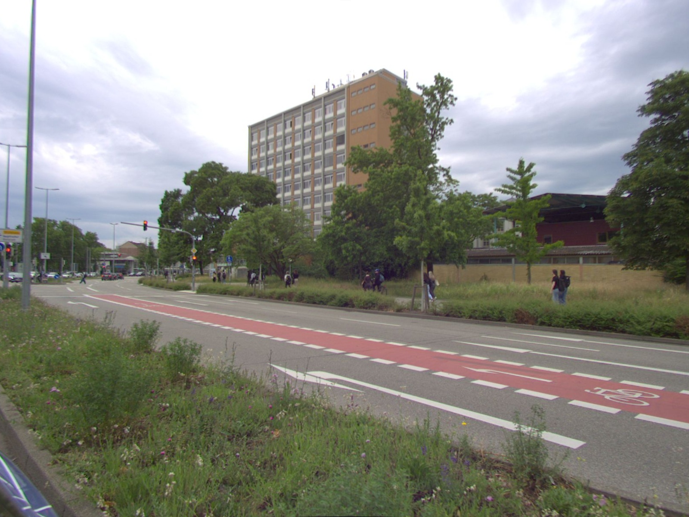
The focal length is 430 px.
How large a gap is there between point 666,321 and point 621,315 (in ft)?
3.59

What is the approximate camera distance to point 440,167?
33432 mm

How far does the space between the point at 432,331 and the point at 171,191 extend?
74.1 m

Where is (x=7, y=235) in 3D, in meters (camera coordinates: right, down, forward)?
(-24.45, -1.59, 31.45)

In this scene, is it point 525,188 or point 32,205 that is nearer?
point 32,205

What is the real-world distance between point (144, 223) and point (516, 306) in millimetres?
31950

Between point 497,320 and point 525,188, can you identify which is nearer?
point 497,320

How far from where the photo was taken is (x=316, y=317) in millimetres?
16907

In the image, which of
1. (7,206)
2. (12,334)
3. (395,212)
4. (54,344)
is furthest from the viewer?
(7,206)

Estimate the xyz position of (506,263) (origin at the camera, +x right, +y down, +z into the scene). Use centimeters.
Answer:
(1395, 42, 3689)

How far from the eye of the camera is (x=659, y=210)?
1991 centimetres

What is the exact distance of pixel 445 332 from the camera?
40.6 ft

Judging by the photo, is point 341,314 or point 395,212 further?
point 395,212

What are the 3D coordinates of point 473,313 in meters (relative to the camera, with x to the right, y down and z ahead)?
(4.76, 1.99, 15.89)

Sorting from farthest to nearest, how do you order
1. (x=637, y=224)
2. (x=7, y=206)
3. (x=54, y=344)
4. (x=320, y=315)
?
(x=7, y=206) → (x=637, y=224) → (x=320, y=315) → (x=54, y=344)

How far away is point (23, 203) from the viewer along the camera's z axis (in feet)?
43.8

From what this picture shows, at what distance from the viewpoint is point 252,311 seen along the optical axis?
752 inches

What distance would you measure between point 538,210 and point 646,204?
5152 millimetres

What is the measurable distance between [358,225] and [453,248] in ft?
24.3

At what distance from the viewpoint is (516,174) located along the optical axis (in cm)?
2579

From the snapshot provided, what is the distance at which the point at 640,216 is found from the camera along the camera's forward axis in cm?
2101

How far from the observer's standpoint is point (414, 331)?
12691 millimetres

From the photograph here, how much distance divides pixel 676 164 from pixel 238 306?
2246 centimetres
